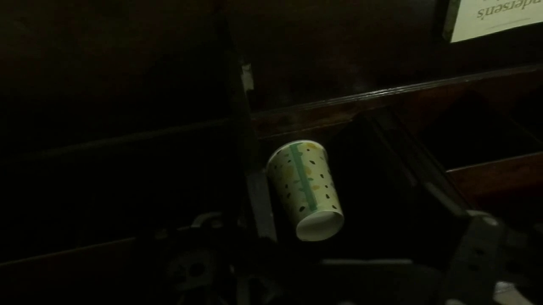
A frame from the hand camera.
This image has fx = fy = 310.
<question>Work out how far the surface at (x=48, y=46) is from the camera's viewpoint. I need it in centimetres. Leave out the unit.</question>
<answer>29.1</answer>
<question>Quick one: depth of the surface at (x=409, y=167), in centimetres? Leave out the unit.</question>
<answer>33.2</answer>
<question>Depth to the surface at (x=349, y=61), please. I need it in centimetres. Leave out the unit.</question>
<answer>36.1</answer>
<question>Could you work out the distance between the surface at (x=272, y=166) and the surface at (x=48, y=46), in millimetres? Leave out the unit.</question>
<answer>266</answer>
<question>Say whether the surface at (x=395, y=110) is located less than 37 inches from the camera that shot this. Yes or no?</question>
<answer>Yes.</answer>
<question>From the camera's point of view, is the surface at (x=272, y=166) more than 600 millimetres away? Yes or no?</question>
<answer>No.</answer>
